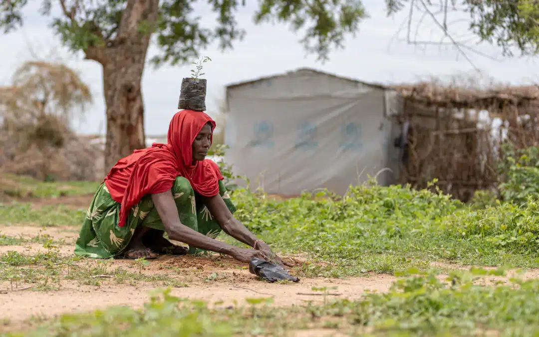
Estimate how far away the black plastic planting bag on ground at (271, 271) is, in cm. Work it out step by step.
Endpoints: (248, 263), (299, 281)
Physical size ≈ 34.0 cm
Size in pixels = sqrt((299 - 248)^2 + (281 - 263)^2) = 54 px
Focal length ≈ 1210 px
Distance = focal length * physical size / size in pixels = 1210 * 34.0 / 54 = 761.9 cm
